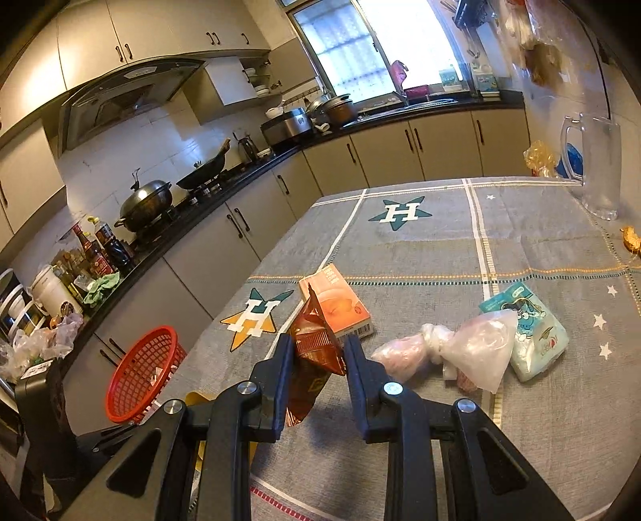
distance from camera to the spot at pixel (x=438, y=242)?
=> 28.1 centimetres
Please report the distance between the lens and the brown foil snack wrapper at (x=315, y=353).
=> 10.6 centimetres
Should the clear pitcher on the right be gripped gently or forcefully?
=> Gently
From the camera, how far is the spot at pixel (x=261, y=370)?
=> 8.8 centimetres
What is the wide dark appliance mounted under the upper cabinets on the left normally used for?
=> It draws away smoke and steam from cooking.
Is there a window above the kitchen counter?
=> Yes, there is.
